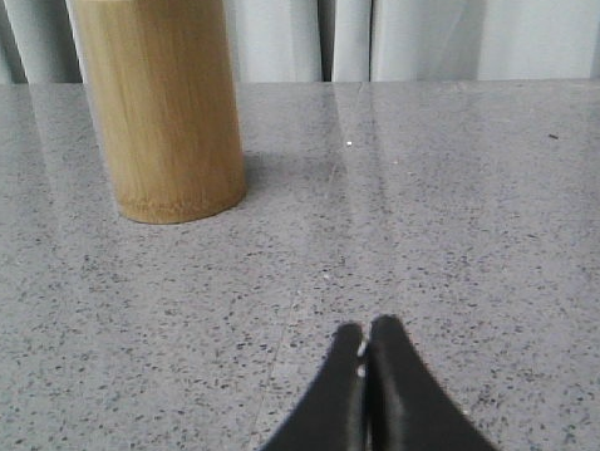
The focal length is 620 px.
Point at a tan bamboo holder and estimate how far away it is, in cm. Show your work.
Pixel: (156, 49)
Opposite edges: (95, 110), (233, 92)
Apparent size = sqrt((233 - 95)**2 + (110 - 92)**2) = 139 px
Real size ~ 7.7 cm
Distance = focal length * real size / apparent size = 620 * 7.7 / 139 = 34.3 cm
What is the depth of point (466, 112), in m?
0.558
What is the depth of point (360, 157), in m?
0.464
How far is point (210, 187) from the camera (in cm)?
36.8
